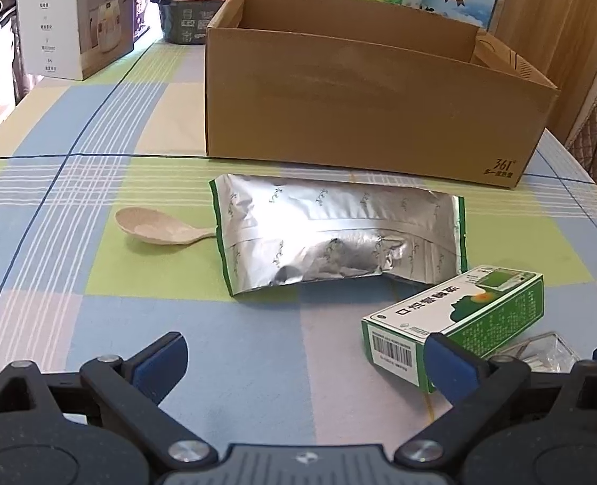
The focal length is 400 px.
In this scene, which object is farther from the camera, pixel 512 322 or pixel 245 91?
pixel 245 91

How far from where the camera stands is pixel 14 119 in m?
0.385

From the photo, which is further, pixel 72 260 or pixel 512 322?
pixel 72 260

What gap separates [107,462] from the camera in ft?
0.173

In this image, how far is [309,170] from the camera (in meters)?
0.373

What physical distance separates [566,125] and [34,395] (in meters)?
1.266

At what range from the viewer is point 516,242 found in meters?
0.335

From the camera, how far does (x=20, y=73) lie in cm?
120.0

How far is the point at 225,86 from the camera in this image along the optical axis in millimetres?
311

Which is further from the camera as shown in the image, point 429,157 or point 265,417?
point 429,157

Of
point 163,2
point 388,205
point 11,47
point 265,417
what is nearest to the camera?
point 265,417

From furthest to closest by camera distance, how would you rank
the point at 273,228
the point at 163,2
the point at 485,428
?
the point at 163,2
the point at 273,228
the point at 485,428

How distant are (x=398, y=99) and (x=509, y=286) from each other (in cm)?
18.7

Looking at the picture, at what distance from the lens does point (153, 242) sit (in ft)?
0.891

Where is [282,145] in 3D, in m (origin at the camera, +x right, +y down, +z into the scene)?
(-0.015, -0.089, 0.358)

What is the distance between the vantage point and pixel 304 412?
205 mm

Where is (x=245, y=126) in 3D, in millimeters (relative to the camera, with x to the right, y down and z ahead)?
(-47, -103, 341)

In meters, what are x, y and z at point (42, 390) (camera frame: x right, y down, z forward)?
(-0.059, 0.034, 0.073)

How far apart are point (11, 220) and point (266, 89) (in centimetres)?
24.8

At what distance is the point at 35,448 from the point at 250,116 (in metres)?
0.317

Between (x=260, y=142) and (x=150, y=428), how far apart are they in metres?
0.314

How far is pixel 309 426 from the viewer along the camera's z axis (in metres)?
0.200

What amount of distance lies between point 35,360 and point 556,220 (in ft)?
1.601
